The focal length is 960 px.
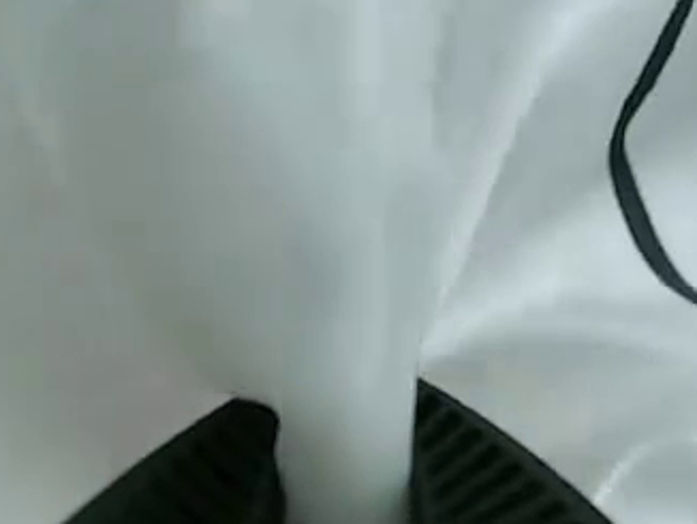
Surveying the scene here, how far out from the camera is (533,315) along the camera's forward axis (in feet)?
0.514

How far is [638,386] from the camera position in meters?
0.160

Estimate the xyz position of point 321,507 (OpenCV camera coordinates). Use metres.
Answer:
(-0.003, 0.032, 0.125)

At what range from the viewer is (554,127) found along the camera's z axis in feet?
0.506

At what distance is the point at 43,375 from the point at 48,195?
0.029m

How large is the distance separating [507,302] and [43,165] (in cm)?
7.6

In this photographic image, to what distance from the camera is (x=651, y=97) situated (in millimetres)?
156

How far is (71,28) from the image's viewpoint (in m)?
0.147

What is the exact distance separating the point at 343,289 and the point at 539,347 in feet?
0.138

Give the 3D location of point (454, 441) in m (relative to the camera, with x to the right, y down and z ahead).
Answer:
(0.013, 0.022, 0.118)

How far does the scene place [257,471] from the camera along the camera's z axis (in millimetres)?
112

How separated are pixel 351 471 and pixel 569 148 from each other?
0.065 metres

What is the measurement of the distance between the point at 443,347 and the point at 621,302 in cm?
3.1

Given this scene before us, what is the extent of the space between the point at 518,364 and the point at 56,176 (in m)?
0.079

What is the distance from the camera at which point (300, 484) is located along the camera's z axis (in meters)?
0.126

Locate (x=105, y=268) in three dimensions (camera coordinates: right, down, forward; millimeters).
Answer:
(-37, 1, 152)

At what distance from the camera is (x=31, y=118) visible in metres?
0.153

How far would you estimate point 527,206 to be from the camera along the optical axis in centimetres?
15.4
